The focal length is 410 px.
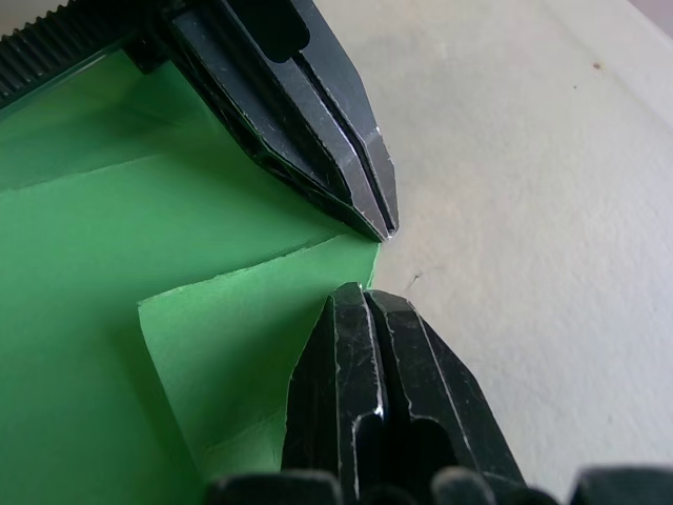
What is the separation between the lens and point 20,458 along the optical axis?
79mm

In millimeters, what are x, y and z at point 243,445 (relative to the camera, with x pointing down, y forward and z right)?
(40, 82, -19)

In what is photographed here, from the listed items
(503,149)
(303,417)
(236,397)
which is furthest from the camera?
(503,149)

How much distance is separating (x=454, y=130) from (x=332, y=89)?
5.6 centimetres

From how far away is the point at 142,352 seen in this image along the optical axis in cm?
8.6

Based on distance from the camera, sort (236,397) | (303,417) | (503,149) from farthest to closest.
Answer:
(503,149) → (236,397) → (303,417)

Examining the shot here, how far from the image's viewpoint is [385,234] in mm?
111

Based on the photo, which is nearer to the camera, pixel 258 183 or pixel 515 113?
pixel 258 183

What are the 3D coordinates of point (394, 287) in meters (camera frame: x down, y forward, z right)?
(0.010, 0.108, 0.015)

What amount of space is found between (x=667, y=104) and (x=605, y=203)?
6.8 cm

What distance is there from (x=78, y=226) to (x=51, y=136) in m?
0.03

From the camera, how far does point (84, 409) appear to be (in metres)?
0.08

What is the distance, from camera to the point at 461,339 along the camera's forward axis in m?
0.10

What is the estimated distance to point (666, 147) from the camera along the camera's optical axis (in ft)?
0.49

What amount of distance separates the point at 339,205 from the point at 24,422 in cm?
8.1

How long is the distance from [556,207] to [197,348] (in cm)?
11.4

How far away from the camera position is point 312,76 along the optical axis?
0.10 m

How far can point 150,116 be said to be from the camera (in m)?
0.11

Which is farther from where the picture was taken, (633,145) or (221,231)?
(633,145)

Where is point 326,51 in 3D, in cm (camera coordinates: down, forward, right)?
(-4.7, 9.7, -0.2)

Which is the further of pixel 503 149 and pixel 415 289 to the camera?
pixel 503 149

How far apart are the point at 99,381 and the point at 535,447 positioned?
98 millimetres

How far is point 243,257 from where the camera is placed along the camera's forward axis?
4.08 inches
